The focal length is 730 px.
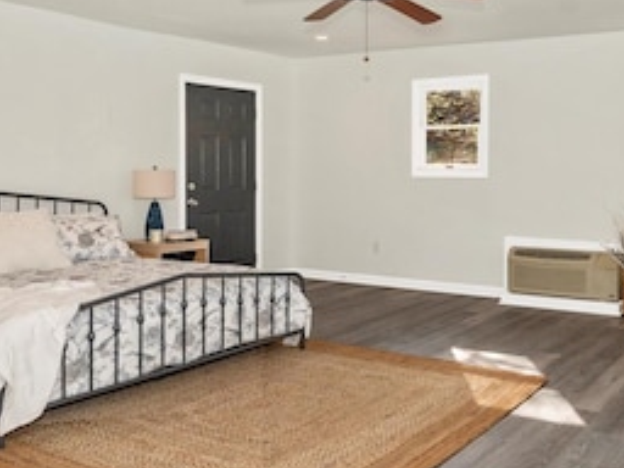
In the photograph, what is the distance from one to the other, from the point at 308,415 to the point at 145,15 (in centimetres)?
378

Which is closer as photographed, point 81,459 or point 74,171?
point 81,459

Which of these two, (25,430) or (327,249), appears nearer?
(25,430)

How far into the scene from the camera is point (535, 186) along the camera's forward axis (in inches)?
264

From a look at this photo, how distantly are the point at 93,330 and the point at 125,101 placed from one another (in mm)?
3293

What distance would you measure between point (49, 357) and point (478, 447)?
2.06 m

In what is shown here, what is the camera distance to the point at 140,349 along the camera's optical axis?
427 centimetres

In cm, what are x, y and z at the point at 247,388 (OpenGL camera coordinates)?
(-32, -87, -441)

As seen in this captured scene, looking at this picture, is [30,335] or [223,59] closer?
[30,335]

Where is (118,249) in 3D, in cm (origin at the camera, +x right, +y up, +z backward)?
(-139, -10, -598)

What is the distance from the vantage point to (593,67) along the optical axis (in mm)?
6226

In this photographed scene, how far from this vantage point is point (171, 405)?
4.18 m

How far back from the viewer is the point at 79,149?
6564mm

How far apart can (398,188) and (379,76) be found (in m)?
1.21

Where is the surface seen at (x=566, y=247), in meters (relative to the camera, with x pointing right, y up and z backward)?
(2.37, -0.13, -6.45)

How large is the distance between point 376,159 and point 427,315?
2.17 metres

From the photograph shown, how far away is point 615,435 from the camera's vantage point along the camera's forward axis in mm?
3387

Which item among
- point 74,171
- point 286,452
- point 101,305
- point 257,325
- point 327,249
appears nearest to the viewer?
point 286,452

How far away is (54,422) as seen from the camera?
404 cm

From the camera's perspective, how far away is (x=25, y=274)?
5.32m

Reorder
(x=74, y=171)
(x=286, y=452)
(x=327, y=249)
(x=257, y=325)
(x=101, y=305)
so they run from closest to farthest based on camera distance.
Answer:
(x=286, y=452) → (x=101, y=305) → (x=257, y=325) → (x=74, y=171) → (x=327, y=249)

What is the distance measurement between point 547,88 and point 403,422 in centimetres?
406

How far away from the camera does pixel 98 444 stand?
3690 mm
